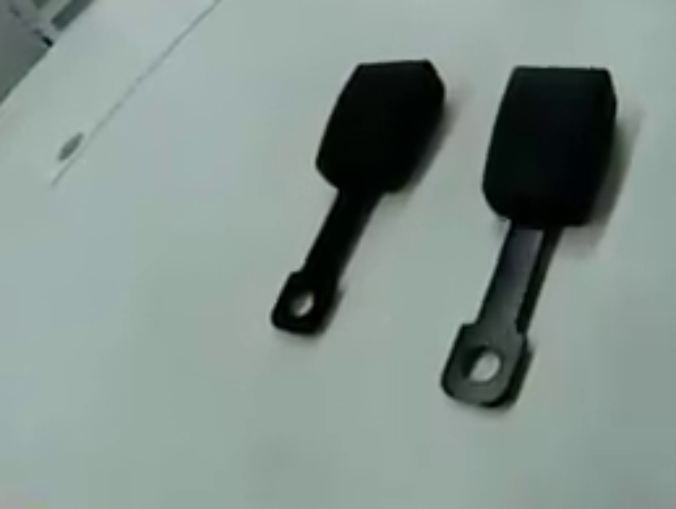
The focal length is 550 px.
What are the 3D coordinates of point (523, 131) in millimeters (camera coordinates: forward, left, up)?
(221, -78, 52)

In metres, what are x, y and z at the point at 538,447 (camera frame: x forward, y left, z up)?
(0.176, -0.070, -0.068)

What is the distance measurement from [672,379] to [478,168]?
0.135m

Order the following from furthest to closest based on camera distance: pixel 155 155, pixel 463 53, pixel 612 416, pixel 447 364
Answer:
1. pixel 155 155
2. pixel 463 53
3. pixel 447 364
4. pixel 612 416

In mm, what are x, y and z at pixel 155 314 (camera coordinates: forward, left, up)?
(306, 106, -34)

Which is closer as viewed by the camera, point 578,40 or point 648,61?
point 648,61

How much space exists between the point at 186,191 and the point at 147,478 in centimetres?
19.0

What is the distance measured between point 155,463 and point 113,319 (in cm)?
10.9

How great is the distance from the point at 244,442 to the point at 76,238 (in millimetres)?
252

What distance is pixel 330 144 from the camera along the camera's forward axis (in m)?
0.279

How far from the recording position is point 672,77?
0.232m

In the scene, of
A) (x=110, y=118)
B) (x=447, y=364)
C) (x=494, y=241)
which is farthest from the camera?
(x=110, y=118)

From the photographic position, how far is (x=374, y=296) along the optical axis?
24.4cm

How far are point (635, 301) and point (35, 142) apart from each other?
25.23 inches

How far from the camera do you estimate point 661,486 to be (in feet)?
0.484

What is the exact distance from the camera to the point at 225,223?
0.321 metres

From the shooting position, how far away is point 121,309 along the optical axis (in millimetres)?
324

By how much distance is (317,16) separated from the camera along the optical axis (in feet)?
1.381

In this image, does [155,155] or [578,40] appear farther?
[155,155]

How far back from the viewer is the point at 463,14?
335 mm

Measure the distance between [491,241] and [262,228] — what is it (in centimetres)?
13.0

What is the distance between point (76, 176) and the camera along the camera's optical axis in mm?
465

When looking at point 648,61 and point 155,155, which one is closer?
point 648,61
